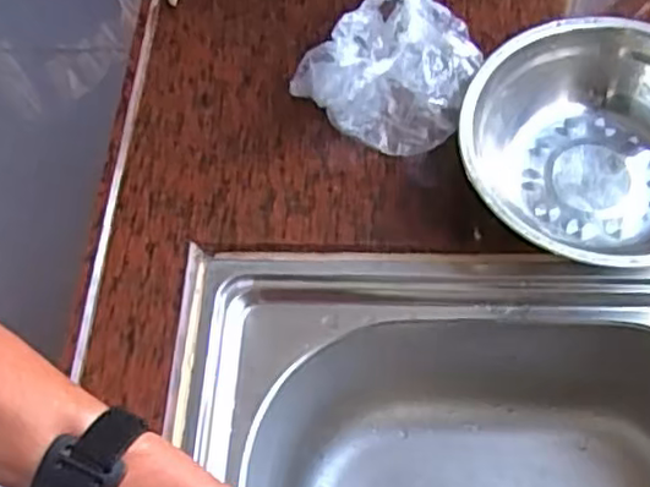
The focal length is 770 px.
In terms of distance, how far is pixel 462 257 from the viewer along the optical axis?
1.683 feet

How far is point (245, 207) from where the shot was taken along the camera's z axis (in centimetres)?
54.2

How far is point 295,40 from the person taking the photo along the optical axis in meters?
0.612

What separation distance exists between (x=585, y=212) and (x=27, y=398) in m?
0.363

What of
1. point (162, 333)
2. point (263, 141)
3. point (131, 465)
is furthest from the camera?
point (263, 141)

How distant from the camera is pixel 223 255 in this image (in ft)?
1.745

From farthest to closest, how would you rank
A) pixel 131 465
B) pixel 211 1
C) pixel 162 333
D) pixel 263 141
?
pixel 211 1 > pixel 263 141 > pixel 162 333 > pixel 131 465

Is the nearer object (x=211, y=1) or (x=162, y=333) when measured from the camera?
(x=162, y=333)

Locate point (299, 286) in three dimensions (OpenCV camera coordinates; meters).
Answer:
(-0.017, 0.030, 0.526)

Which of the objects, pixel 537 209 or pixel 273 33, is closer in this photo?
pixel 537 209

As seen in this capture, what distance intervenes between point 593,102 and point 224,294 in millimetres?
293

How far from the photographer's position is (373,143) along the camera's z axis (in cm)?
55.6

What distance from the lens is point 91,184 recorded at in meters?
2.499

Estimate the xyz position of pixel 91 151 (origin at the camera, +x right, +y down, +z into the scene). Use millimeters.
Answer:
(-724, -286, 2454)

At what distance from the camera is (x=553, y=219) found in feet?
1.685

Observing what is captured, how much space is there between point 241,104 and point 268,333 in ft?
0.587

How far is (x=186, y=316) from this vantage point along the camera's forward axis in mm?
508

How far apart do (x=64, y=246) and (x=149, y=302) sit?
2.227 meters

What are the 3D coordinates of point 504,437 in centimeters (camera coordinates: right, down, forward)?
(15.5, 16.7, 64.6)

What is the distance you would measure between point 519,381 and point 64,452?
1.289 feet

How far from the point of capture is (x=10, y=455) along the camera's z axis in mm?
351

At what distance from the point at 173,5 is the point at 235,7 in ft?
0.167

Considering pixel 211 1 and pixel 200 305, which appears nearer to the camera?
pixel 200 305
